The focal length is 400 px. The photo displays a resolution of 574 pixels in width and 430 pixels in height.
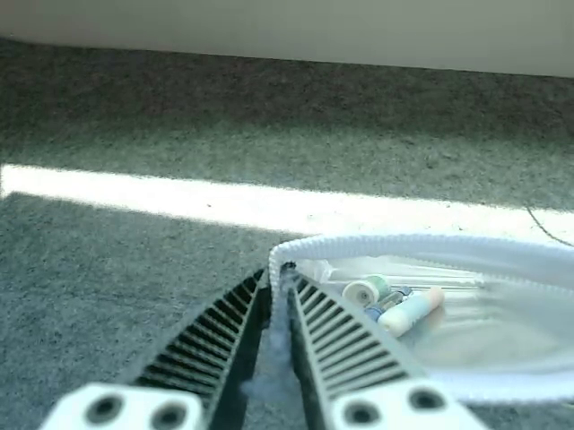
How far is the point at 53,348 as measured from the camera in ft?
0.801

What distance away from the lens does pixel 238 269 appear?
26.6 centimetres

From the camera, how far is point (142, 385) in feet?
0.269

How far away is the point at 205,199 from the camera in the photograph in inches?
11.23

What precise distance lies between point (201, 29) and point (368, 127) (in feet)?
0.550

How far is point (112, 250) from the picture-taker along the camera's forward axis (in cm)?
26.9

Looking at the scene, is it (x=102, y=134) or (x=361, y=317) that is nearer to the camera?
(x=361, y=317)

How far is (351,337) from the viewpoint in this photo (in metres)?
0.098

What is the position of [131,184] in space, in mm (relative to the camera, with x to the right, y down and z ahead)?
(-112, -22, 289)

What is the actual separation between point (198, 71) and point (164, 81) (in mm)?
29

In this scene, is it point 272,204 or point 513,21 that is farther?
point 513,21

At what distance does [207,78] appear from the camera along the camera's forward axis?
0.327 metres

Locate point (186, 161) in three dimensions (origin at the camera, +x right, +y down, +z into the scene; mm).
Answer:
(-76, -39, 297)

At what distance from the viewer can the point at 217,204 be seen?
0.932 feet

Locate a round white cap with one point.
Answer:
(367,288)

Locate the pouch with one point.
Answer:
[502, 332]

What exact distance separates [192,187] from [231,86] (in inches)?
3.69

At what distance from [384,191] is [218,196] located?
0.119 meters

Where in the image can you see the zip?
(404, 245)

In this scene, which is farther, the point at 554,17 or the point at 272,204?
the point at 554,17

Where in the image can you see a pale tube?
(412, 310)
